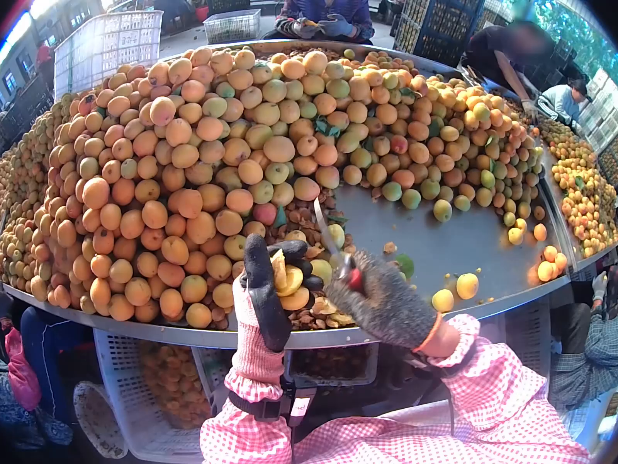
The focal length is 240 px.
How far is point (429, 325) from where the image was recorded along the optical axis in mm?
193

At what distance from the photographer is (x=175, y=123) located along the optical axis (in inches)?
12.00

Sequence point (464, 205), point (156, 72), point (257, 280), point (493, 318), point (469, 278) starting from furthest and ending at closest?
point (464, 205) → point (469, 278) → point (493, 318) → point (156, 72) → point (257, 280)

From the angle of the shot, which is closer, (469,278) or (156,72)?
(156,72)

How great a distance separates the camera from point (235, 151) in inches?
15.40

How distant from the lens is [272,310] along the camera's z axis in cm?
22.4

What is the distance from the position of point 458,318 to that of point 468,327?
0.022m

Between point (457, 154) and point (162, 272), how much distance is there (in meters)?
0.671

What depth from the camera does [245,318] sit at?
223 millimetres

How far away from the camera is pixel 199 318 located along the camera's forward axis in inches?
13.10

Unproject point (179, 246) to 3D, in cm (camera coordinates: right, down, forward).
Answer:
(-20.5, 2.2, 33.5)

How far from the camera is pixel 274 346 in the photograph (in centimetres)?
22.9

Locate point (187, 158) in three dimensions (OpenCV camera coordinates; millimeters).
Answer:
(-197, -120, 335)

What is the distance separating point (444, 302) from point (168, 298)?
1.537ft

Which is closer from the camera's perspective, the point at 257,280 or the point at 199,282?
the point at 257,280

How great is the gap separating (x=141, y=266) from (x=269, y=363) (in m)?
0.259

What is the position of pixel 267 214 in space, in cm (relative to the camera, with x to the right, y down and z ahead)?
(-7.5, -3.3, 42.9)

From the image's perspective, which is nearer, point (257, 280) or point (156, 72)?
point (257, 280)

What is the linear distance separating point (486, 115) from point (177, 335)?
819 millimetres

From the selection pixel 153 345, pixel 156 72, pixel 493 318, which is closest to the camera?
pixel 156 72

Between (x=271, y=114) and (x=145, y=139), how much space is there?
0.780 ft

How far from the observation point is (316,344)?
31.5 cm

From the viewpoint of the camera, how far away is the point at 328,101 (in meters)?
0.442
